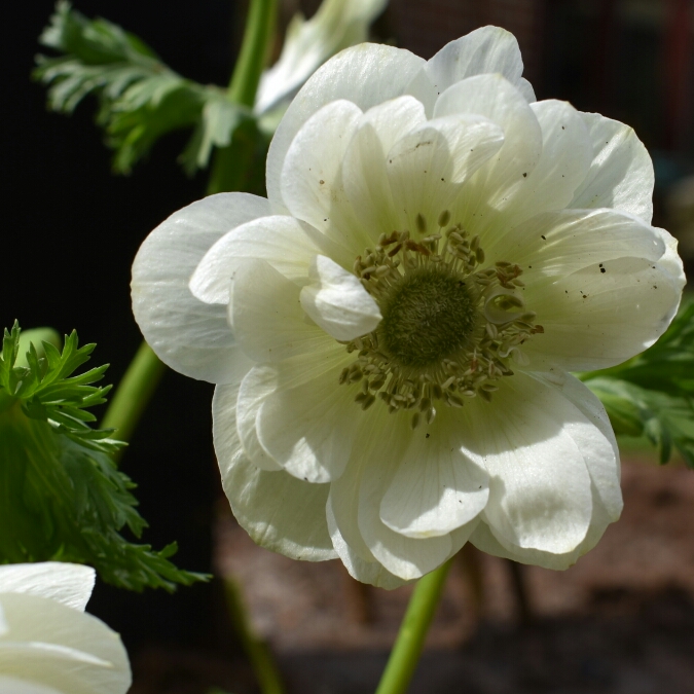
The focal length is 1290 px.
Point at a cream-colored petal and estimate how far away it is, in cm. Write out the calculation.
Pixel: (172, 294)
Edges: (180, 370), (198, 202)
Apparent span = √((198 − 180)² + (370 − 202)²) = 169 px
Actual span ≈ 2.1 cm
Distance from the camera = focal length × actual span / apparent span = 1290 × 2.1 / 169 = 16.0 cm
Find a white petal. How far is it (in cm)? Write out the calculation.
Pixel: (598, 484)
Edges: (541, 564), (603, 408)
Apparent span = √((603 − 541)² + (564 − 408)²) = 168 px
Actual span ≈ 2.0 cm
Distance from the camera = focal length × actual span / apparent span = 1290 × 2.0 / 168 = 15.4 cm
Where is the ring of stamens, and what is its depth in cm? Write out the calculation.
Pixel: (446, 347)
Edges: (413, 427), (465, 231)
Apparent span = √((465 − 413)² + (427 − 231)²) = 203 px
Actual span ≈ 2.8 cm
Distance from the camera = focal length × actual span / apparent span = 1290 × 2.8 / 203 = 17.8 cm
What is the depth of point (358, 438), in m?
0.170
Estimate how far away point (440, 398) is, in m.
0.176
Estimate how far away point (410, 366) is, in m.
0.181
